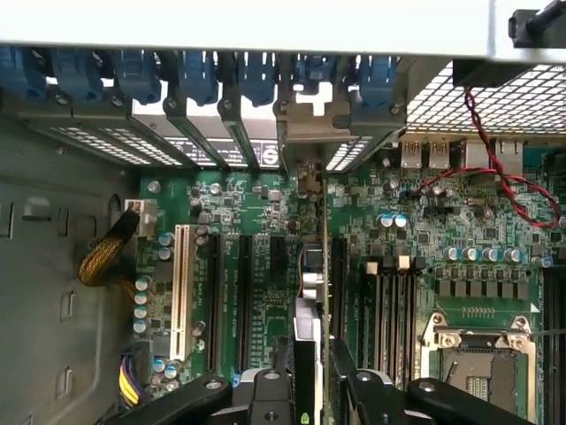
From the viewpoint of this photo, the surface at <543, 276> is 23 cm away.
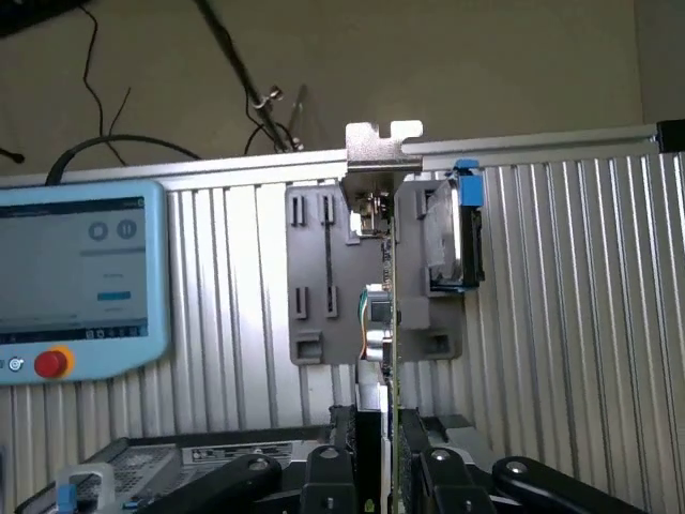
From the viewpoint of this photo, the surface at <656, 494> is 50 cm away.
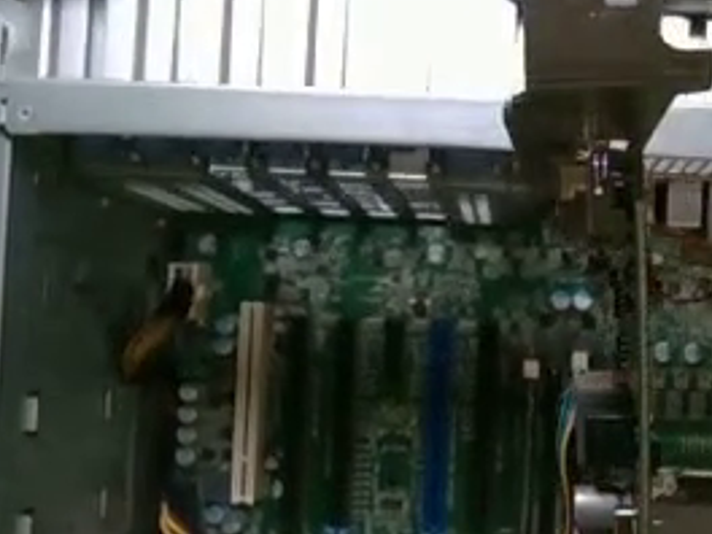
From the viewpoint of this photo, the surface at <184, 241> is 48 cm away.
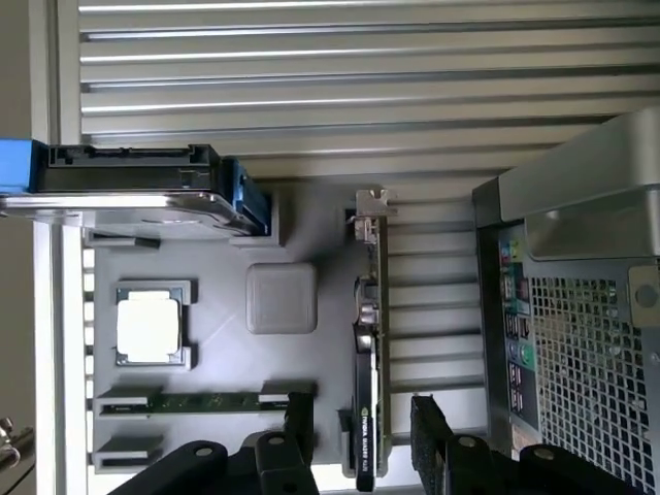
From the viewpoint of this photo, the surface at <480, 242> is 30 cm away.
